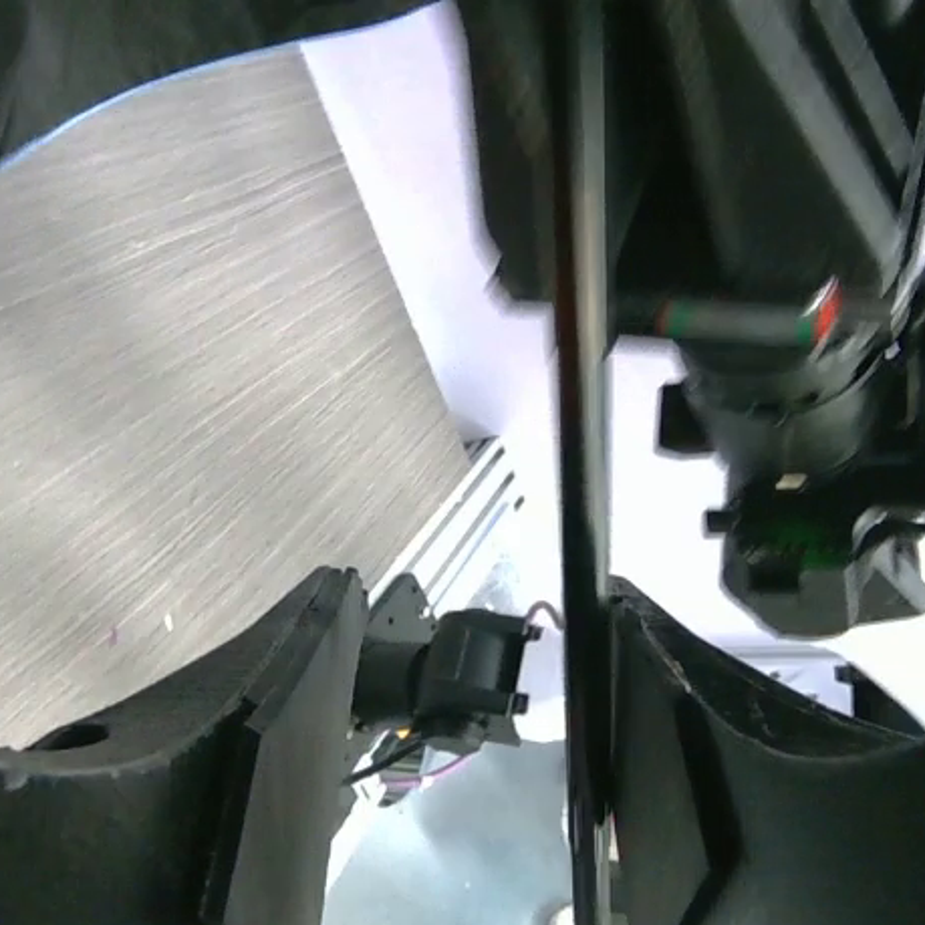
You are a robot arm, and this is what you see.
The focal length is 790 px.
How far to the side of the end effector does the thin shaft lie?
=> Something like 15 mm right.
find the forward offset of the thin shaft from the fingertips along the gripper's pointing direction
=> 28 mm or so.
